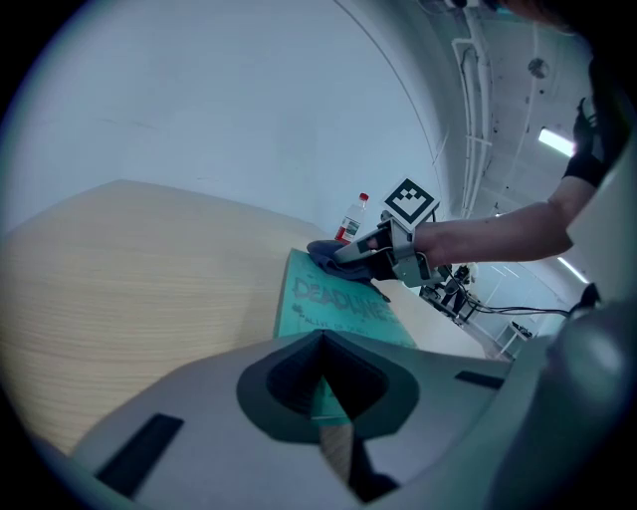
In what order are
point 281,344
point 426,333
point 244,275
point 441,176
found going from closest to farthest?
1. point 281,344
2. point 244,275
3. point 426,333
4. point 441,176

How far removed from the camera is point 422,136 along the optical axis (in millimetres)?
1148

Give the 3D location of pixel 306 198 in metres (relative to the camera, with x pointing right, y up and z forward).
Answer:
(-0.061, 0.336, 0.850)

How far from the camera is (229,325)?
125mm

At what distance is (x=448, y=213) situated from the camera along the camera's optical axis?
9.716 feet

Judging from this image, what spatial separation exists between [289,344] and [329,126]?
3.265 feet

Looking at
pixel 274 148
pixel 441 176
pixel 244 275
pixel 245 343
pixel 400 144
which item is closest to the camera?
pixel 245 343

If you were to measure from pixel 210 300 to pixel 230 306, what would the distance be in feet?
0.075

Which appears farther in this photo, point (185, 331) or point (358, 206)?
point (358, 206)

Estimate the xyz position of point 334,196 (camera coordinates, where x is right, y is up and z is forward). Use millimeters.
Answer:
(123, 395, 959)

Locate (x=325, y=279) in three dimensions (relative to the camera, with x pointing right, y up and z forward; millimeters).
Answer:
(14, -35, 221)

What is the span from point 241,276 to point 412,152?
1802 mm

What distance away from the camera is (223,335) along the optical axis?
0.114 m

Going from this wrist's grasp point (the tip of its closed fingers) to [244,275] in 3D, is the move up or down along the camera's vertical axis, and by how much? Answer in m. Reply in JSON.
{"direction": "up", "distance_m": 0.025}

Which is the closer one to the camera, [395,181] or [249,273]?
[249,273]

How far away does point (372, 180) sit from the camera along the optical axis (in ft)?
3.548

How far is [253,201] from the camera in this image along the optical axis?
2.260 feet

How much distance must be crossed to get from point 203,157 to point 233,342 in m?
0.717

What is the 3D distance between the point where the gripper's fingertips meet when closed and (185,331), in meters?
0.121

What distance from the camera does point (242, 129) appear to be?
498 millimetres

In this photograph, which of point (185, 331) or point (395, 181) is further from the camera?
point (395, 181)

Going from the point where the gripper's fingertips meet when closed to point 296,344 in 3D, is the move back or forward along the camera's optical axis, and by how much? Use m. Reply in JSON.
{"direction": "back", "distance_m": 0.026}

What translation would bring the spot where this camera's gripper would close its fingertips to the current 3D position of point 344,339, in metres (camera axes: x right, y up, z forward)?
(0.011, -0.001, -0.019)

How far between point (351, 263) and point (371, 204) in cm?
113.1

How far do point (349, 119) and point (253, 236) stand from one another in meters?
0.939

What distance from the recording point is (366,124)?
0.790 metres

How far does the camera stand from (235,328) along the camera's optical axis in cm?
12.6
